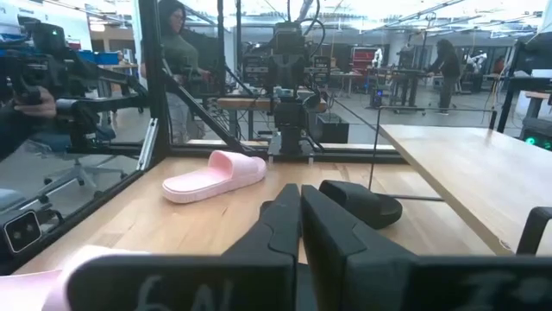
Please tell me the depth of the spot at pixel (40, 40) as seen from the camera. 736 mm
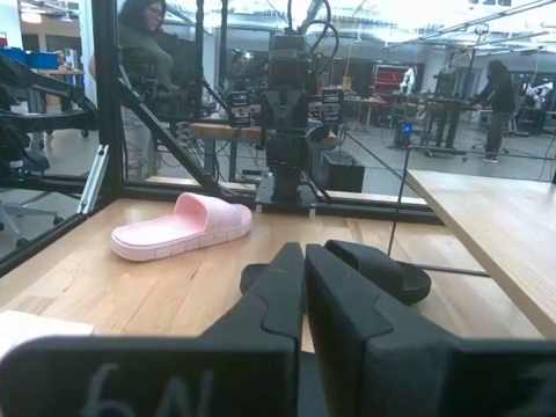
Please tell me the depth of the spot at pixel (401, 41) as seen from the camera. 3714 mm
